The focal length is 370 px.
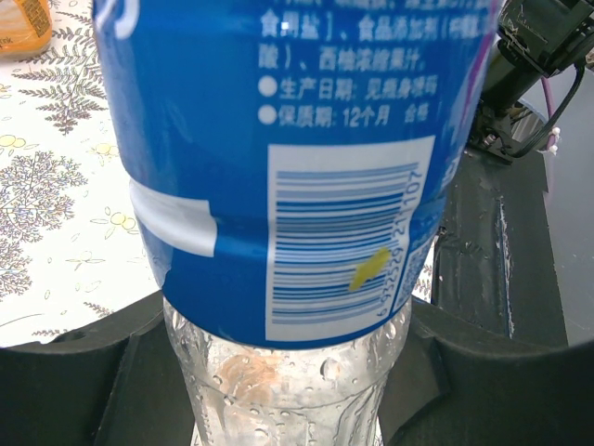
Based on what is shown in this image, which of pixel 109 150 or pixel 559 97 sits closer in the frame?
pixel 109 150

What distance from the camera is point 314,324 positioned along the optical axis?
57 mm

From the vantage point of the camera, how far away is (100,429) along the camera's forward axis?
2.62 inches

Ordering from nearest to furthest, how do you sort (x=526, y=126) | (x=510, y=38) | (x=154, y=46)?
(x=154, y=46), (x=510, y=38), (x=526, y=126)

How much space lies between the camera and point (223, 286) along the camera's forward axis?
5.5 cm

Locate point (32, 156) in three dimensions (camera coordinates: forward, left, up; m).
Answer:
(0.245, 0.176, 0.048)

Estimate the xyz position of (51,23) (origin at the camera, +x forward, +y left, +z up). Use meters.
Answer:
(0.294, 0.195, 0.165)

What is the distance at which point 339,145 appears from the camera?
1.64 inches

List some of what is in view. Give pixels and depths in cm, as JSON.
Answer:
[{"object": "blue-label bottle", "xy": [278, 167], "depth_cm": 4.3}, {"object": "orange bottle", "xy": [19, 19], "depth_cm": 26.0}]

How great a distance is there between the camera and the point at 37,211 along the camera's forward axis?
228 millimetres

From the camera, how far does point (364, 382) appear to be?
0.08 meters

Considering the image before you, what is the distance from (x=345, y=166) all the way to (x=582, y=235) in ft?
1.45

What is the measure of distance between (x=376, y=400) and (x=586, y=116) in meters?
0.61

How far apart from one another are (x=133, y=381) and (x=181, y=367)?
16mm

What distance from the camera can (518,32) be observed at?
35.1 cm

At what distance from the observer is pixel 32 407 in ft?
0.16

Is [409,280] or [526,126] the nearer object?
[409,280]

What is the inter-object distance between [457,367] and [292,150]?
5.1 cm
